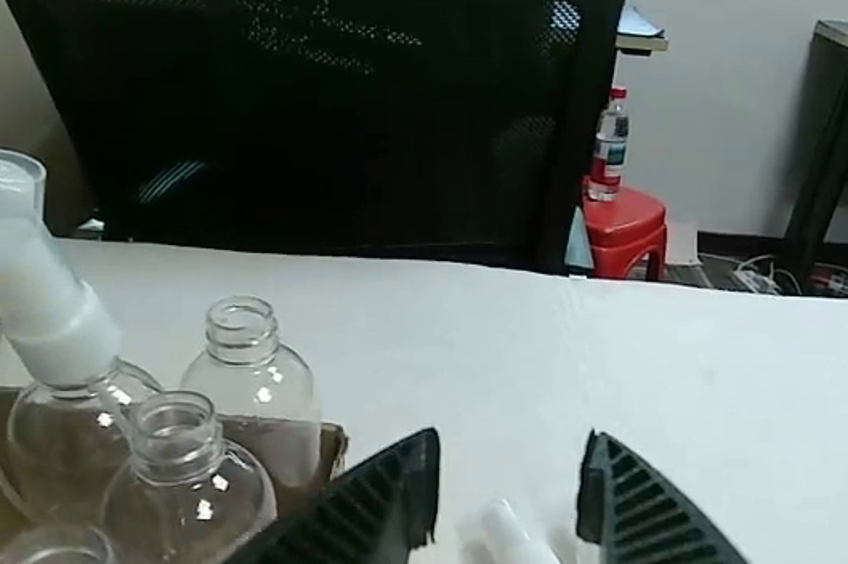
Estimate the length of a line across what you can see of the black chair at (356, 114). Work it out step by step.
True span ≈ 40.7 cm
Endpoints: (60, 114), (598, 114)
Span in the image = 598 - 60 = 538 px
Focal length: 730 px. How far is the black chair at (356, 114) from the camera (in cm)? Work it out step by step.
Distance from the camera = focal length · true span / span in the image = 730 · 40.7 / 538 = 55.2 cm
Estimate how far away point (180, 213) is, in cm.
60.0
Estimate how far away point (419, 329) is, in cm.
40.6
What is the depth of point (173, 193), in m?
0.59
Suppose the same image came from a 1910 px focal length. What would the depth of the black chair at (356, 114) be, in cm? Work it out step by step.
Distance from the camera = focal length · true span / span in the image = 1910 · 40.7 / 538 = 144.5 cm
